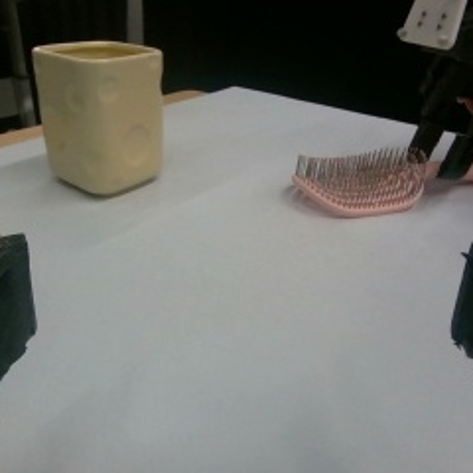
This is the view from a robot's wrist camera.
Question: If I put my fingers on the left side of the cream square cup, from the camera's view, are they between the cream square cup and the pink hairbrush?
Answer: No.

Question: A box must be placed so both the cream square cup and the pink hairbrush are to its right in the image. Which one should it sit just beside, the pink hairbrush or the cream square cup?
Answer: The cream square cup.

